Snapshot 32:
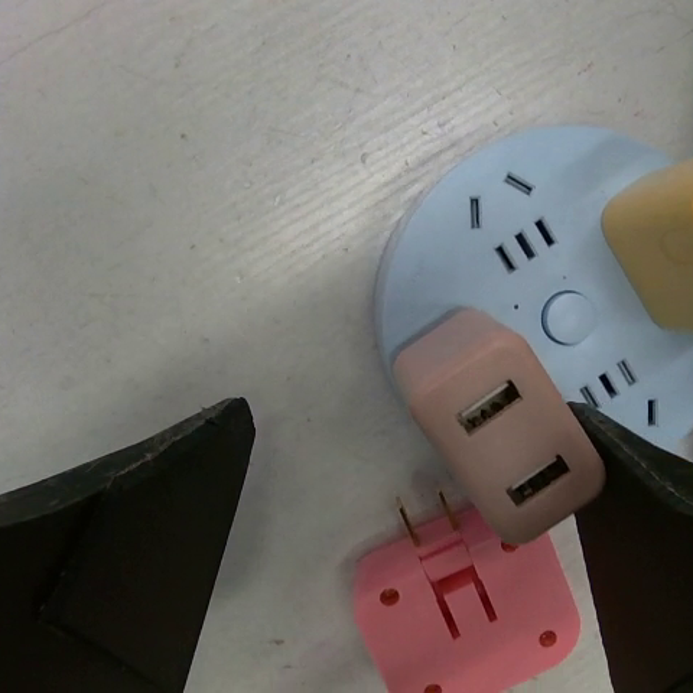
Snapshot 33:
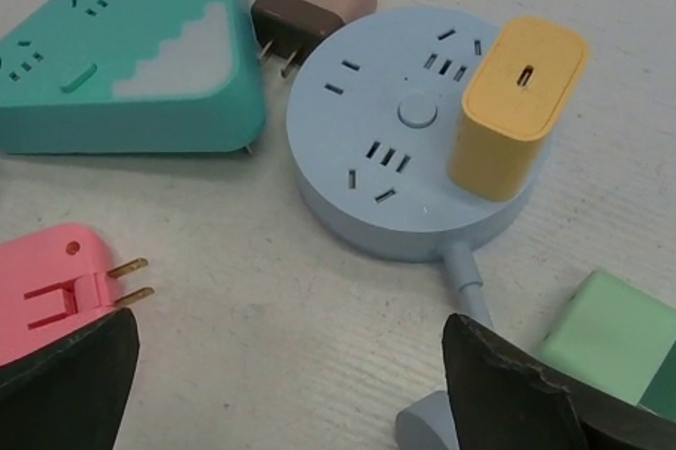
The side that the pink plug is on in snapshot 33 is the left.
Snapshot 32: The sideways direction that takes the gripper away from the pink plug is left.
